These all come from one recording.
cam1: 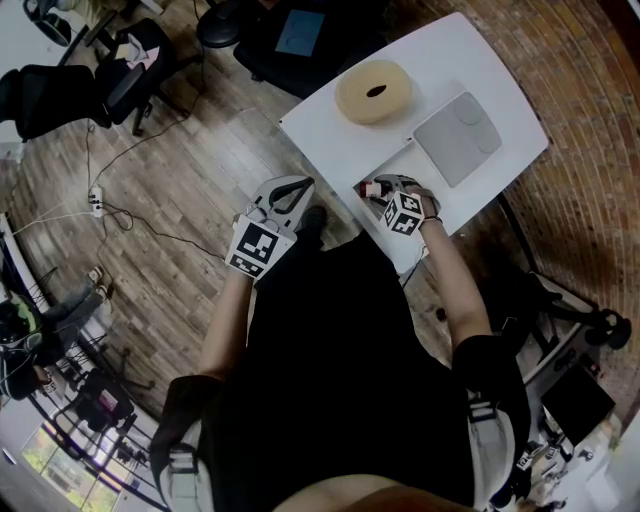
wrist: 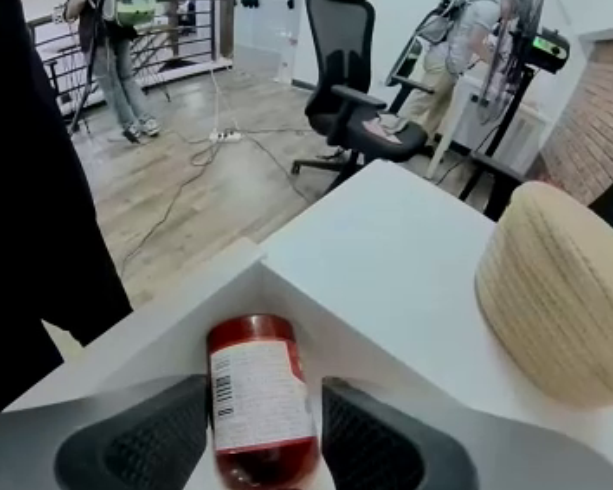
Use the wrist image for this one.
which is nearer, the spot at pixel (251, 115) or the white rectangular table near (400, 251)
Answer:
white rectangular table near (400, 251)
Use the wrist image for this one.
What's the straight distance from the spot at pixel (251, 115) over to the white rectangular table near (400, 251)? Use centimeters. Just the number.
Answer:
235
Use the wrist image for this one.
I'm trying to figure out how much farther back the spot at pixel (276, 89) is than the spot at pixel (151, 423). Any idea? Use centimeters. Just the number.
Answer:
275
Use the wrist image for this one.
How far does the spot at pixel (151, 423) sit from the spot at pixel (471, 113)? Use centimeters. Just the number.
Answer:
269
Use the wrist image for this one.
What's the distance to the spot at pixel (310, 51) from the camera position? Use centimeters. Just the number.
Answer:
269
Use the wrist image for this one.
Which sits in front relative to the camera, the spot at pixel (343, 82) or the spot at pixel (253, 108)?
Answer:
spot at pixel (343, 82)
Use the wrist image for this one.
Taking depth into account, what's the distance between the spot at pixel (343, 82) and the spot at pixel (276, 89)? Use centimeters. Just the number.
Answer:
193
